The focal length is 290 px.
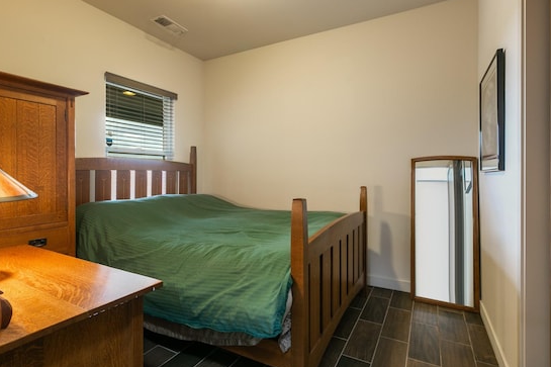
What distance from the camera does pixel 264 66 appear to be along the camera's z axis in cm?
344

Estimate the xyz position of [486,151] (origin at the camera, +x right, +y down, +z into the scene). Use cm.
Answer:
(146, -23, 202)

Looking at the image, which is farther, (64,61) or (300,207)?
(64,61)

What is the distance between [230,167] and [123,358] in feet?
9.18

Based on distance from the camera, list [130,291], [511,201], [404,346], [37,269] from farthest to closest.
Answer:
[404,346] > [511,201] > [37,269] > [130,291]

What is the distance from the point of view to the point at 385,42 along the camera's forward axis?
2812 millimetres

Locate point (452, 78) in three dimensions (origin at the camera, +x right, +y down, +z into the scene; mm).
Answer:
(1573, -941, 2577)

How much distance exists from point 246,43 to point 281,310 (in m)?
3.05

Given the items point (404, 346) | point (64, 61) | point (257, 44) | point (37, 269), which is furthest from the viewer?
point (257, 44)

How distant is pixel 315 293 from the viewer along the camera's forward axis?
62.2 inches

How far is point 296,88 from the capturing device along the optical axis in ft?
10.6

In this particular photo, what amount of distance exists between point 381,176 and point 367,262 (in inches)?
34.0

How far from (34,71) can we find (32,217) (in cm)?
124

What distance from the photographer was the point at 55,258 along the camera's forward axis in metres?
1.38

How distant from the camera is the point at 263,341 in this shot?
1495 mm

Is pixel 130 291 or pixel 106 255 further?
pixel 106 255

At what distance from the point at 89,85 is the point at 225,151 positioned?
5.38 feet

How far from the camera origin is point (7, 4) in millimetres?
2033

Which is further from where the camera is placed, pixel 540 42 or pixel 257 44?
pixel 257 44

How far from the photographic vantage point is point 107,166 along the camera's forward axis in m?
2.67

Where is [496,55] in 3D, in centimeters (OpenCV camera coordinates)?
(126, -73, 165)

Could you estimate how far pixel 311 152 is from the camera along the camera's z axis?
3.18 m

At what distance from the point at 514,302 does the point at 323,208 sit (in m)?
1.83
